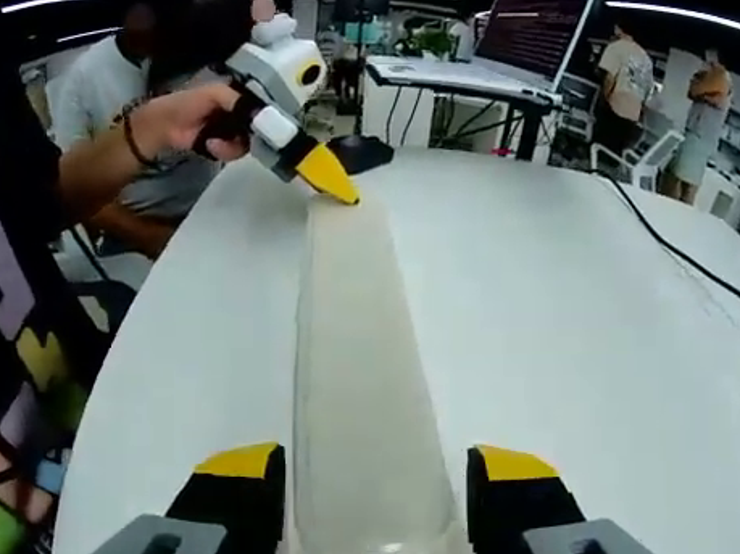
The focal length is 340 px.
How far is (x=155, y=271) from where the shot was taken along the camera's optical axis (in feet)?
0.73

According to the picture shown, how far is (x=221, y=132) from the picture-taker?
25.5cm

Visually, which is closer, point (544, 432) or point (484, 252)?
point (544, 432)

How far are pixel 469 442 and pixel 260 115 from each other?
0.802 ft

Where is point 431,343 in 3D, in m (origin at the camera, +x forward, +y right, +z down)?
(0.187, 0.035, 0.038)

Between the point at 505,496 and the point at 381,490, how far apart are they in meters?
0.04

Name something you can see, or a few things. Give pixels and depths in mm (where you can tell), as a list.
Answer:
- white table [576, 329]: 199 mm
- long translucent cutlery case [358, 345]: 143 mm
- black cable [721, 281]
- screen [544, 23]

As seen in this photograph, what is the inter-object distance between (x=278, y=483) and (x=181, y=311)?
15.0 centimetres

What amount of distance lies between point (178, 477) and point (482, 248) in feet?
0.85

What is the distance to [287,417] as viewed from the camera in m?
0.15

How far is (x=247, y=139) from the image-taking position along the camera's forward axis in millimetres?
258

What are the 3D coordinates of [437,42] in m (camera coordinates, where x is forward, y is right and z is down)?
(2.285, 0.542, -1.960)

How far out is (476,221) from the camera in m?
0.30

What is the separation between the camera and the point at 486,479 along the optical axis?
3.09 inches

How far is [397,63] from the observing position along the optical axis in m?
0.46

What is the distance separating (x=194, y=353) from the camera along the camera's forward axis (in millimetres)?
170

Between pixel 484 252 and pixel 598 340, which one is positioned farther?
pixel 484 252

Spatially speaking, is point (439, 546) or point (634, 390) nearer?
point (439, 546)
